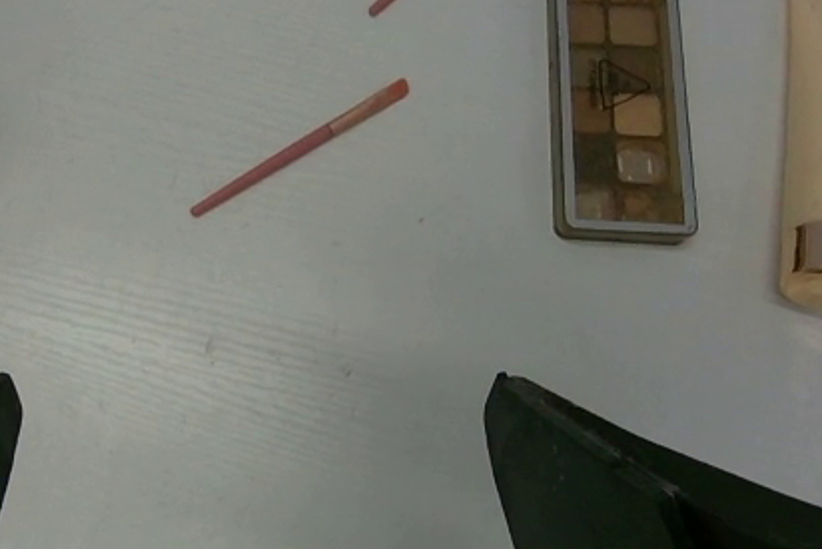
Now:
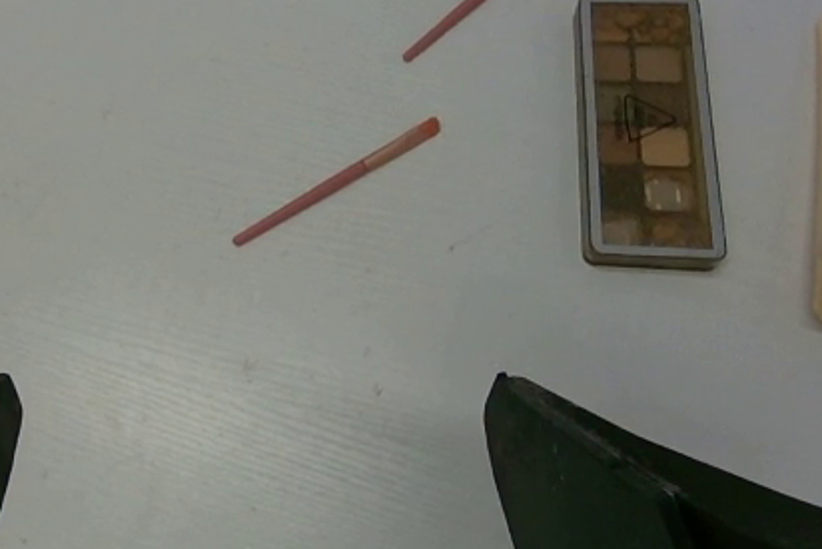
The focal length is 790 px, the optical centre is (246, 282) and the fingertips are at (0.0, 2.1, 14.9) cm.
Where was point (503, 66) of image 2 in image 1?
[474, 24]
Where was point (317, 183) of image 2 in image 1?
[280, 148]
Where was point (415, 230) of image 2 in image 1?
[384, 200]
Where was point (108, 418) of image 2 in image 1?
[62, 405]
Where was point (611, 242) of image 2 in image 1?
[584, 216]
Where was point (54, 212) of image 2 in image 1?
out of view
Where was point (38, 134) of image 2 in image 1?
out of view
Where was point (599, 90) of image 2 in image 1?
[573, 54]
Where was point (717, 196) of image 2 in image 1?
[689, 169]
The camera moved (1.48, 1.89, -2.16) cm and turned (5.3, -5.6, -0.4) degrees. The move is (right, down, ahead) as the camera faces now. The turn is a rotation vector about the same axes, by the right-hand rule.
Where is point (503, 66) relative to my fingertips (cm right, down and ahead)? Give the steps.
Same point in image 1: (474, 24)
Lens distortion: small
With the camera's turn undone = (474, 24) rotated by (-5.3, 5.6, 0.4) degrees = (555, 97)
Disparity in x = 555 - 503 = 52 px
Pixels from centre = 555 - 246 = 309 px
Depth = (focal length * move right - pixels from centre * move ahead) / disparity = (790 * 1.48 - 309 * (-2.16)) / 52 = (1169.2 - (-667.44)) / 52 = 1836.64 / 52 = 35.3 cm
Right of the camera = (x - centre x) * depth / focal length = (503 - 246) * 35.3 / 790 = 11.5 cm
Down from the camera = (y - centre y) * depth / focal length = (66 - 282) * 35.3 / 790 = -9.7 cm
Offset = (right, down, depth) - fingertips = (11.5, -9.7, 35.3) - (0.0, 2.1, 14.9) = (11.5, -11.8, 20.4) cm
Between the fingers? no
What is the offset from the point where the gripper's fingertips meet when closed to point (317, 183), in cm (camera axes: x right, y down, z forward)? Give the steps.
Same point in image 1: (280, 148)
Lens distortion: small
With the camera's turn undone = (280, 148) rotated by (-5.3, 5.6, 0.4) degrees = (358, 222)
Disparity in x = 358 - 317 = 41 px
Pixels from centre = 358 - 246 = 112 px
Depth = (focal length * move right - pixels from centre * move ahead) / disparity = (790 * 1.48 - 112 * (-2.16)) / 41 = (1169.2 - (-241.92)) / 41 = 1411.12 / 41 = 34.4 cm
Right of the camera = (x - centre x) * depth / focal length = (317 - 246) * 34.4 / 790 = 3.1 cm
Down from the camera = (y - centre y) * depth / focal length = (183 - 282) * 34.4 / 790 = -4.3 cm
Offset = (right, down, depth) - fingertips = (3.1, -4.3, 34.4) - (0.0, 2.1, 14.9) = (3.1, -6.4, 19.5) cm
Between the fingers? no
